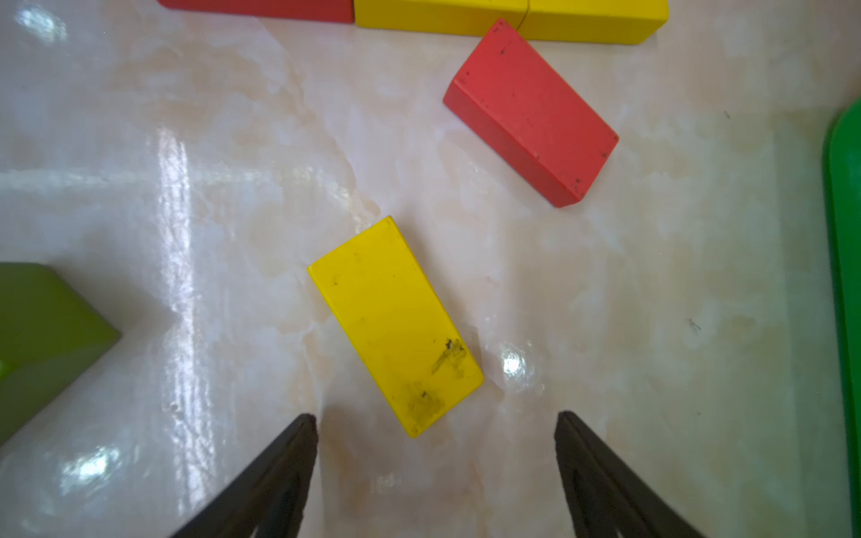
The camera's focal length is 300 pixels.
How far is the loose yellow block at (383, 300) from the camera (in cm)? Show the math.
Real span ≈ 5.8 cm
Endpoints: (347, 241), (450, 409)
Apparent span = √((450 - 347)² + (409 - 241)²) = 197 px
Distance from the camera = focal length × real span / apparent span = 300 × 5.8 / 197 = 8.8 cm
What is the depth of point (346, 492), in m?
0.107
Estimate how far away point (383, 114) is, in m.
0.112
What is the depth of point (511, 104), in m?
0.106
